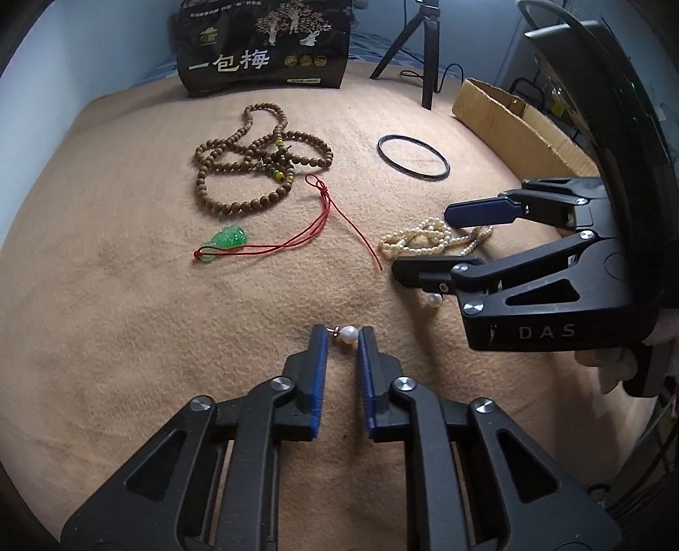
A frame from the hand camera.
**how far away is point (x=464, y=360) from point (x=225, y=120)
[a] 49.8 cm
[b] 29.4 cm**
b

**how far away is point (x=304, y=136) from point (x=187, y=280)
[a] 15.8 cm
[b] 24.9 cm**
a

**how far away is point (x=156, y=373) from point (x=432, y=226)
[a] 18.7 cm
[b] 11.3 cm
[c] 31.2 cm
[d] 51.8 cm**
a

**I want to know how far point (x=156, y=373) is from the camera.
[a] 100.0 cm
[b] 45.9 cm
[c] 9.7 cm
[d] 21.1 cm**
c

